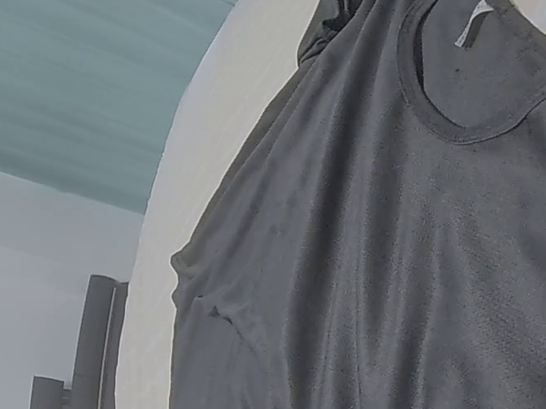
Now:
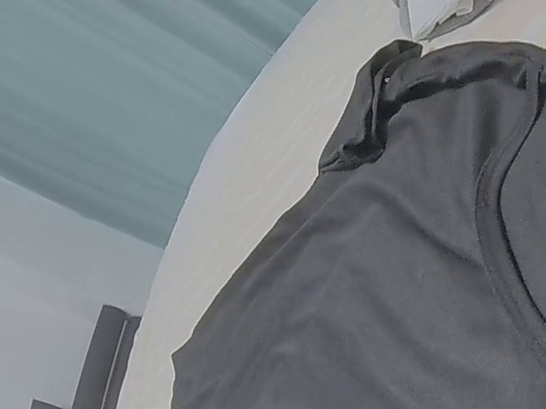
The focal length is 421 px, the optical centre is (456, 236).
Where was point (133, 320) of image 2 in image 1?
[122, 286]
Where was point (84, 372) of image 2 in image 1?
[80, 343]
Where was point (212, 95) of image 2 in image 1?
[180, 52]
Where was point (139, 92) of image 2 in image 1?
[107, 58]
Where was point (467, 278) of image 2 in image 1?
[420, 96]
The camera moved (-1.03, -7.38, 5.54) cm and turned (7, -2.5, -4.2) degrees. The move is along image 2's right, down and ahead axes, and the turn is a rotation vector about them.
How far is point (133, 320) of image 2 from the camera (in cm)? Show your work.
Match in image 1: (122, 286)
Lens distortion: too large to triangulate
Depth ≈ 201.3 cm
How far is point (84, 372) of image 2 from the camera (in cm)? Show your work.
Match in image 1: (80, 343)
Lens distortion: too large to triangulate
Depth ≈ 167.5 cm
